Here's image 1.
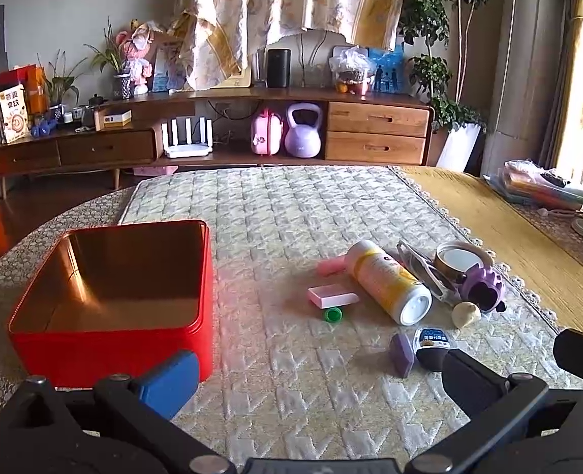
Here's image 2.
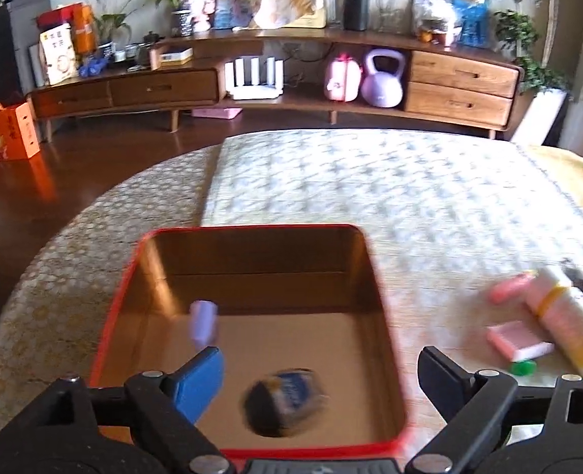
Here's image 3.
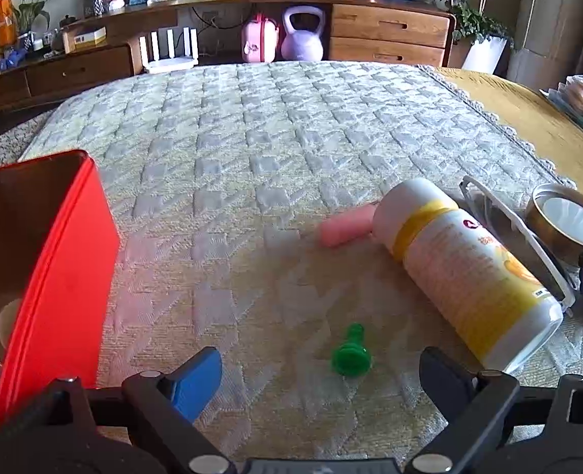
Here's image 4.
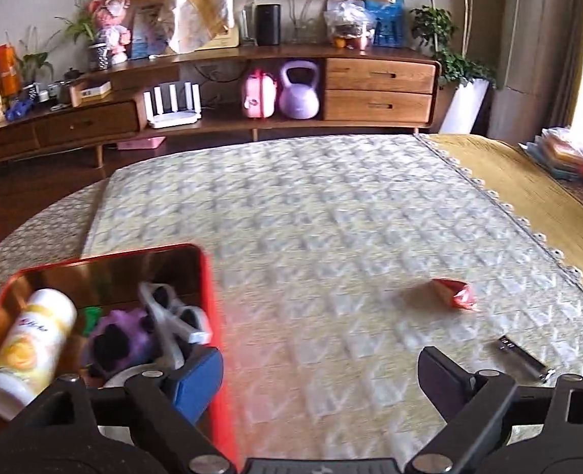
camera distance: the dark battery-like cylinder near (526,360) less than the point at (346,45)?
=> yes
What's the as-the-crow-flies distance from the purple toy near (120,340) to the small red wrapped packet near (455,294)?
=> approx. 0.27 m
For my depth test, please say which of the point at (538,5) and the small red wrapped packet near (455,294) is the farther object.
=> the point at (538,5)
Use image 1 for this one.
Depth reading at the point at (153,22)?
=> approx. 1.70 m
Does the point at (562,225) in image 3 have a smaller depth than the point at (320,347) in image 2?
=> yes
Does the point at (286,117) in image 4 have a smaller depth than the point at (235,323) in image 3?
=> no
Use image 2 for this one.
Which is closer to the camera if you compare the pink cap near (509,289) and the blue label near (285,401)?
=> the blue label
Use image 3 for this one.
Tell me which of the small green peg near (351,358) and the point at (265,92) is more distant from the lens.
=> the point at (265,92)
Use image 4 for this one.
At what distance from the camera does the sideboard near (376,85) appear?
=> approx. 1.56 m
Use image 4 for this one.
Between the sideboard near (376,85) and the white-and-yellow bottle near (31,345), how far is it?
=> approx. 1.64 m
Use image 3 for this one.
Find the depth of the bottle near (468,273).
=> approx. 0.15 m
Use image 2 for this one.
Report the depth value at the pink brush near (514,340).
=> approx. 0.26 m
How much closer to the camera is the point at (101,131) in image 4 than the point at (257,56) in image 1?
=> 0.25 m
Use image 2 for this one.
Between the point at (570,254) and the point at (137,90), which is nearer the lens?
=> the point at (570,254)
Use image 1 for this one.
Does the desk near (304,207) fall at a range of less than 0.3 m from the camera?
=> no
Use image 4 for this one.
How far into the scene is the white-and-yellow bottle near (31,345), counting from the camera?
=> approx. 0.21 m
